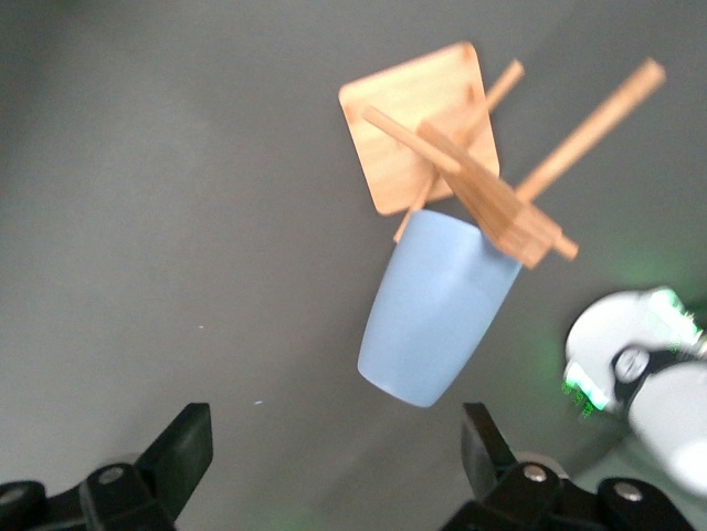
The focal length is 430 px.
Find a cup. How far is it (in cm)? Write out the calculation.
Pixel: (447, 281)
Edge pixels: (386, 390), (474, 227)
Size in pixels = sqrt((474 - 386)^2 + (390 - 227)^2) = 185 px
Real size: about 10.6 cm
Distance from the camera = focal length * real size / size in pixels = 430 * 10.6 / 185 = 24.6 cm
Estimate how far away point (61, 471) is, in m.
0.752
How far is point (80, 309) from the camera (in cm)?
61.3
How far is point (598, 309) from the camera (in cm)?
60.6
